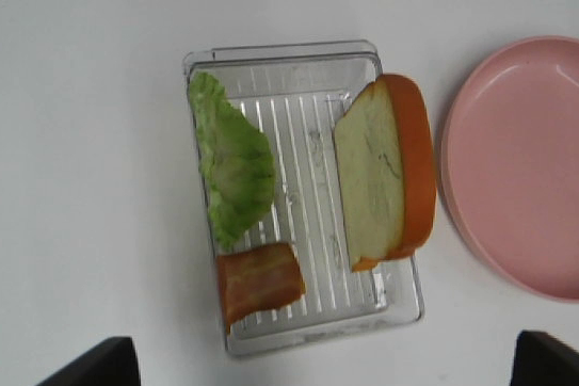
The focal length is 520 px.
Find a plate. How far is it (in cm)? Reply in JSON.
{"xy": [555, 141], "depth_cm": 44.4}
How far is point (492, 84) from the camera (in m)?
0.43
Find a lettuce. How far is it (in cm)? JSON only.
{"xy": [237, 160], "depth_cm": 37.6}
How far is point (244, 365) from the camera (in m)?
0.37
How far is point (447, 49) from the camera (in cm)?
43.8
